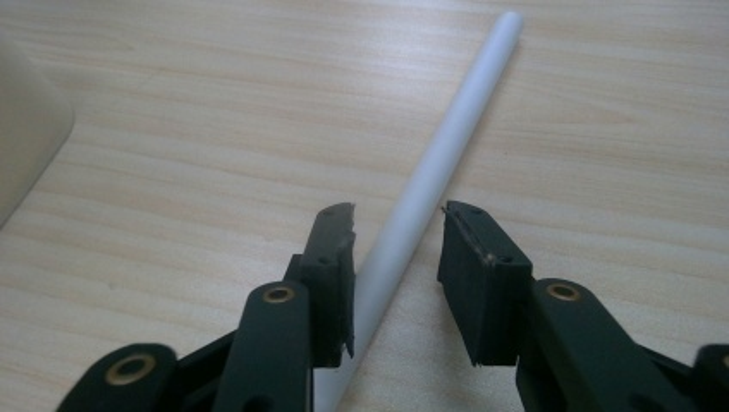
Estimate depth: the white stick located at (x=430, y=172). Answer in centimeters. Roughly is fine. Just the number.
13

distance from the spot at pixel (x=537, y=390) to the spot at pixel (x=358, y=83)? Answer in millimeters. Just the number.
131

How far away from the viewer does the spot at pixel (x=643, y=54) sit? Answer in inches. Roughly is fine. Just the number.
6

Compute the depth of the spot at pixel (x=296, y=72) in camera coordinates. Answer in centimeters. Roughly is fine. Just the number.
16

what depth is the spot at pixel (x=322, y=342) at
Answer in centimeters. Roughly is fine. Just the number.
7

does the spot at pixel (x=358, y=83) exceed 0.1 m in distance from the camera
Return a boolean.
True

